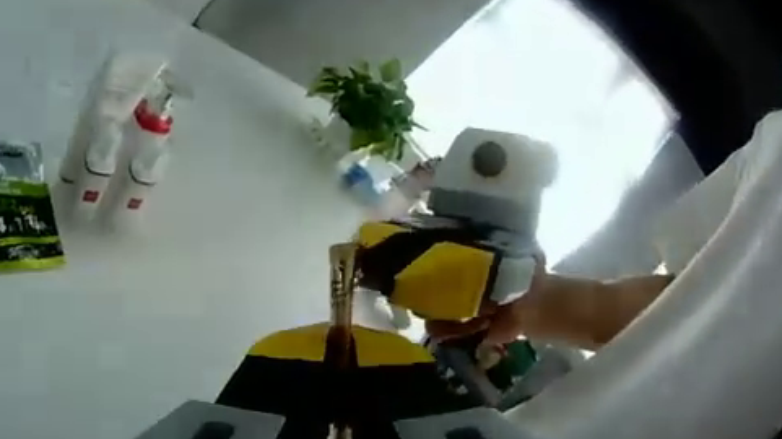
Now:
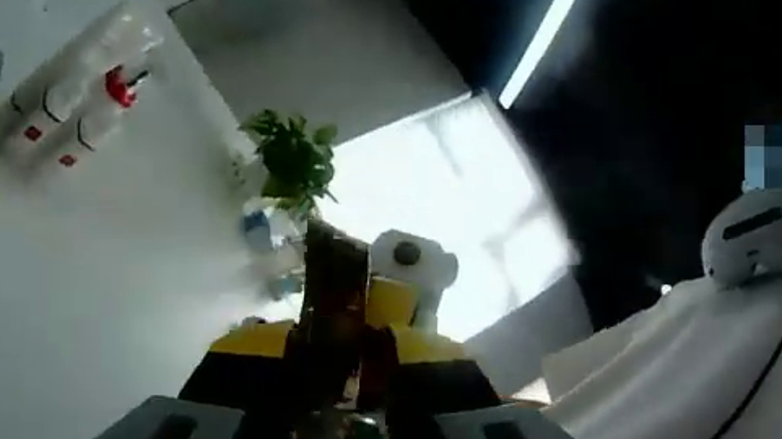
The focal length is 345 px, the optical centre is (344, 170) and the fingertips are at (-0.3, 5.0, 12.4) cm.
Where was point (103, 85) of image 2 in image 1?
[135, 124]
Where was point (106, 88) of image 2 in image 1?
[140, 125]
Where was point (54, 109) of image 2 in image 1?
[97, 167]
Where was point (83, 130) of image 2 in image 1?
[135, 172]
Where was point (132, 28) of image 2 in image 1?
[136, 64]
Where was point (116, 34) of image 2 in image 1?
[122, 78]
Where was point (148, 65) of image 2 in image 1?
[169, 87]
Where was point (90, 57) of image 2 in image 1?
[106, 108]
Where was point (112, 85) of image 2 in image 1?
[144, 120]
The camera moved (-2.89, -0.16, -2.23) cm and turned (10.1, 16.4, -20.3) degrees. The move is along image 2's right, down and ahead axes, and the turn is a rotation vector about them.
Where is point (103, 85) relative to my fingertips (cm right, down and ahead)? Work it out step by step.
In image 1: (135, 124)
Lens distortion: too large to triangulate
Estimated depth ≈ 24.1 cm
Right of the camera ≈ -21.2 cm
Down from the camera ≈ -7.5 cm
From the fingertips = (right, down, depth) - fingertips = (-21.2, -7.5, 24.1) - (-0.3, 5.0, 12.4) = (-20.9, -12.5, 11.7) cm
Would the fingertips close on that exact spot? no
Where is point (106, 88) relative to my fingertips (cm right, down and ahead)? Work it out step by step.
In image 1: (140, 125)
Lens distortion: too large to triangulate
Estimated depth ≈ 24.4 cm
Right of the camera ≈ -21.0 cm
Down from the camera ≈ -7.2 cm
From the fingertips = (right, down, depth) - fingertips = (-21.0, -7.2, 24.4) - (-0.3, 5.0, 12.4) = (-20.7, -12.2, 12.0) cm
Would the fingertips close on that exact spot? no
